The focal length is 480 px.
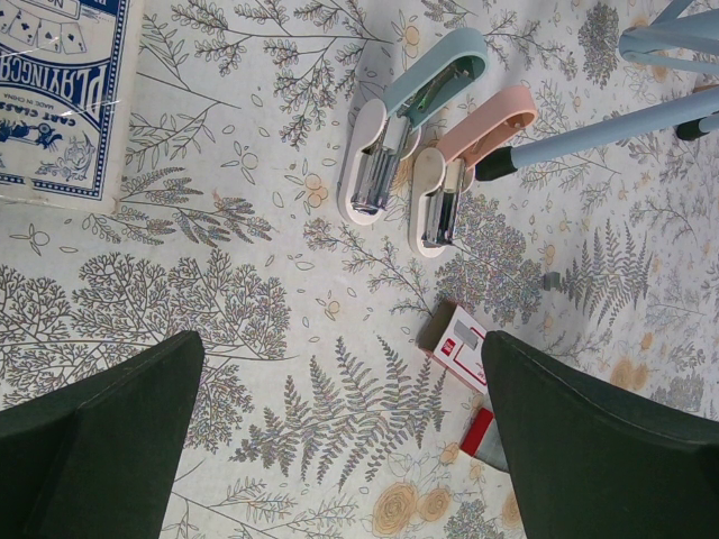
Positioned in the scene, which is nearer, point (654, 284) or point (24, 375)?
point (24, 375)

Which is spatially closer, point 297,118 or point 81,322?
point 81,322

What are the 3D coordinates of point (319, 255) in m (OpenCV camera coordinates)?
(-0.022, -0.008, 0.269)

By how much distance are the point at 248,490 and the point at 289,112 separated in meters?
0.206

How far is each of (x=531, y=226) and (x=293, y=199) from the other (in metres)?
0.202

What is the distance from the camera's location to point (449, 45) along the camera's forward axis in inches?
8.62

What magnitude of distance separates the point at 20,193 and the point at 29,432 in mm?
138

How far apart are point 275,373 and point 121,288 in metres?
0.093

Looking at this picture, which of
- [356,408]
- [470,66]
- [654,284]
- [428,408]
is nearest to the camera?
[470,66]

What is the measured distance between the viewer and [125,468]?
3.77 inches

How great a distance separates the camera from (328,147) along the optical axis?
0.262m

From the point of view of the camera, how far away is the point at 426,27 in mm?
286

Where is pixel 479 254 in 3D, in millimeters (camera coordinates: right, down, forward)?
(84, -11, 342)

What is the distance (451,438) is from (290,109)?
25.5 cm

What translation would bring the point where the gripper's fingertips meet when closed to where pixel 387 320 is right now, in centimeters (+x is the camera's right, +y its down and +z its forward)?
(2.2, 1.2, 15.4)

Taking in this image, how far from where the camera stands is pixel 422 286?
1.039 feet

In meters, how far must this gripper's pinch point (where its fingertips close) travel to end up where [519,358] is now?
0.053

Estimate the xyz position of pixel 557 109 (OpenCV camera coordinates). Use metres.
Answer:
(0.150, -0.121, 0.367)

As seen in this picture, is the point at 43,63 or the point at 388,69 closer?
the point at 43,63

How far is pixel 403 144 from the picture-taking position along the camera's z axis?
10.40 inches

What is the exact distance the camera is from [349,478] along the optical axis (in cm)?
30.6

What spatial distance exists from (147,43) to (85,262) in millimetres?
97

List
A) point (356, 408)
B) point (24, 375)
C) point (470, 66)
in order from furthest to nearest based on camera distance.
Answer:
point (356, 408) > point (470, 66) > point (24, 375)

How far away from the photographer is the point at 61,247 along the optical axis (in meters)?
0.198

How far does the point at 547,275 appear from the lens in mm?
391

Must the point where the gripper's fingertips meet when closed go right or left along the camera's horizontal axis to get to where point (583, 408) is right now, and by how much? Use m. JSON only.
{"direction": "right", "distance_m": 0.045}

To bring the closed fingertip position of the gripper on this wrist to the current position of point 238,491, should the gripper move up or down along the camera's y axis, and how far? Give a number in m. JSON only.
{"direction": "down", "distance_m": 0.102}
